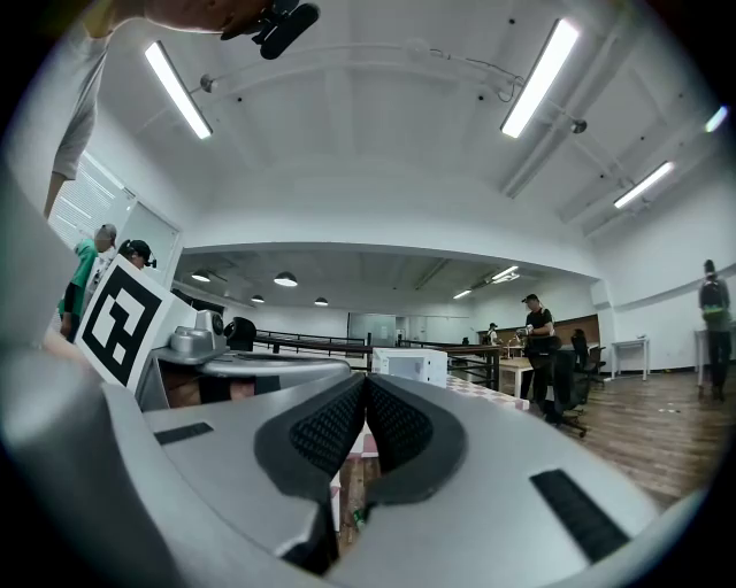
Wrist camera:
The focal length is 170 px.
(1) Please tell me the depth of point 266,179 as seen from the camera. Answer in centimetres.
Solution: 221.5 cm
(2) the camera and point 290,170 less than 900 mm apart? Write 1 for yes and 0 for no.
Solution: 0
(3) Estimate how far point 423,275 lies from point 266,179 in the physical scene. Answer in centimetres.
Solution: 463.4 cm
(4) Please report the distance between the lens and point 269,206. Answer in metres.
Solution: 2.120 m
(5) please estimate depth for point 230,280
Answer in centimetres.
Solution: 471.0 cm
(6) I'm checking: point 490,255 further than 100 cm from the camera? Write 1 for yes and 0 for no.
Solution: 1
